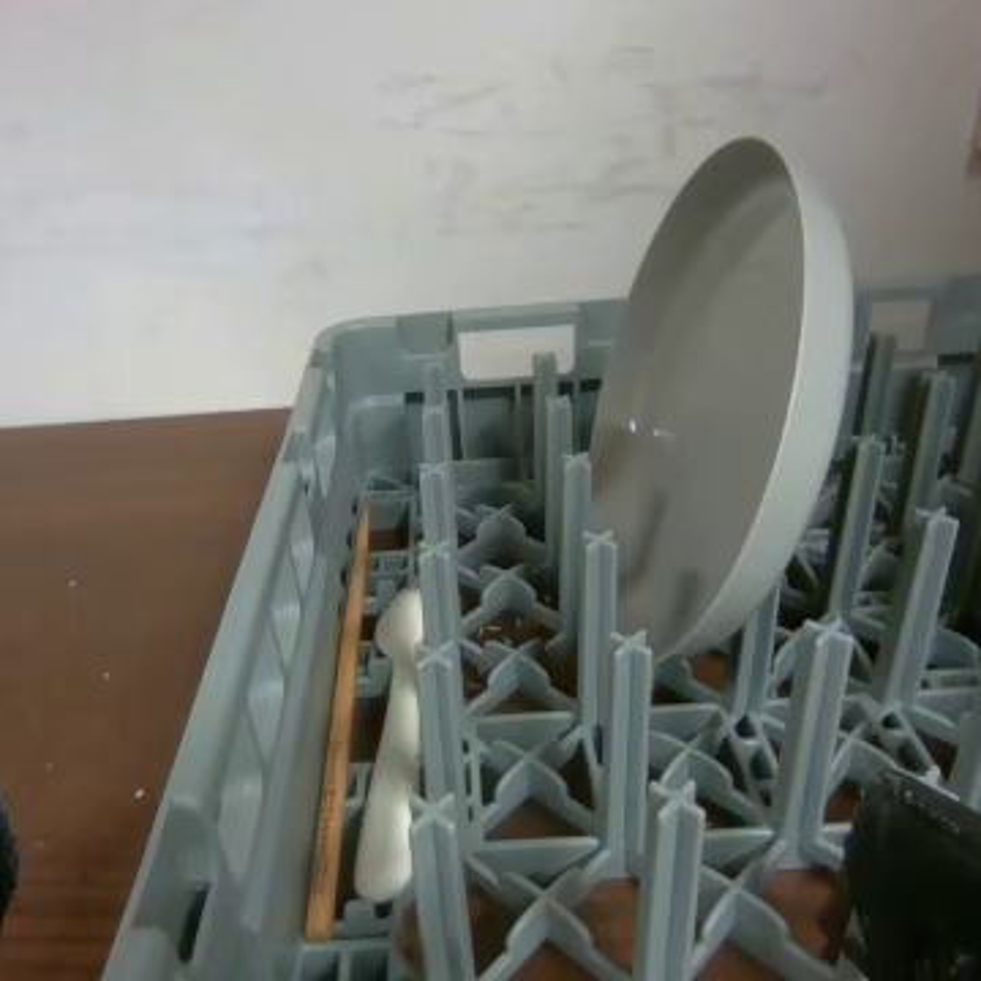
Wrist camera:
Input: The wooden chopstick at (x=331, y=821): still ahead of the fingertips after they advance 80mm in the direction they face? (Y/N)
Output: Y
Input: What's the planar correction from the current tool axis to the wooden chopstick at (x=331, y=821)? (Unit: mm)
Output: 32mm to the left; 144mm down
